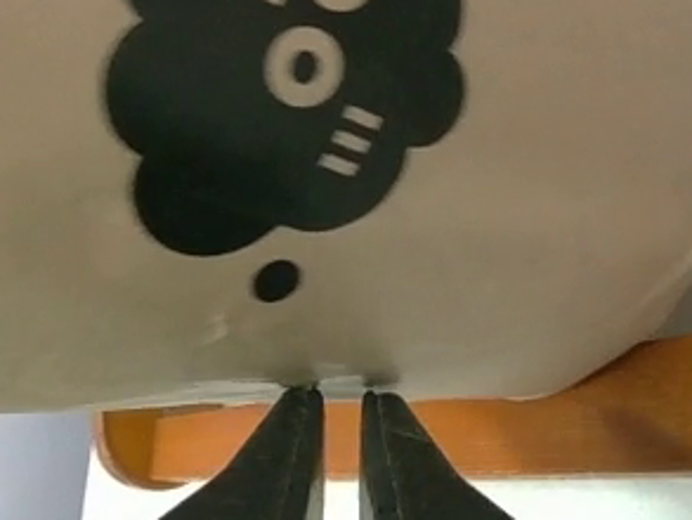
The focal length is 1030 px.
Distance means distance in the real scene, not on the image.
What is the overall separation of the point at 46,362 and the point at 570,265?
0.068 m

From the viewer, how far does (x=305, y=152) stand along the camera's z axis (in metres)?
0.113

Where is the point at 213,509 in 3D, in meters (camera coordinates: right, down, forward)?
(-0.012, 0.023, 0.096)

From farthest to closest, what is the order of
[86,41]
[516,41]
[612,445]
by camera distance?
[612,445], [516,41], [86,41]

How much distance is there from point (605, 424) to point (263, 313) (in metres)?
0.064

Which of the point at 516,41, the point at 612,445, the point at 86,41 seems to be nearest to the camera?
the point at 86,41

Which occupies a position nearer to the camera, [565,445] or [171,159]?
[171,159]

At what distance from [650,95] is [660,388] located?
4.4 centimetres

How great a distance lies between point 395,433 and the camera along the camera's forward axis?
0.118 metres

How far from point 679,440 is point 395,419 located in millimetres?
47

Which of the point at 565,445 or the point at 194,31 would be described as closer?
the point at 194,31

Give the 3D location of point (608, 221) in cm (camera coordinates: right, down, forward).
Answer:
(3.5, -0.5, 13.5)

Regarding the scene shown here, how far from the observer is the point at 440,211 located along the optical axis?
123 mm

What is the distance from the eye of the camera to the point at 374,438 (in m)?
0.122

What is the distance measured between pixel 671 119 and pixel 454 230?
1.34 inches

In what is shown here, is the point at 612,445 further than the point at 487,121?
Yes

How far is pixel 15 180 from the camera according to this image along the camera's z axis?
103mm

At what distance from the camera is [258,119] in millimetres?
110

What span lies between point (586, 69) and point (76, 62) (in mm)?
61

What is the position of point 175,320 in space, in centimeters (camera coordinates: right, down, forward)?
(-2.0, 0.7, 12.0)

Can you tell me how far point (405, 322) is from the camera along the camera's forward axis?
0.132 meters

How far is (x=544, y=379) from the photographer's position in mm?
154

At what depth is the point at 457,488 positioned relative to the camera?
0.101 meters
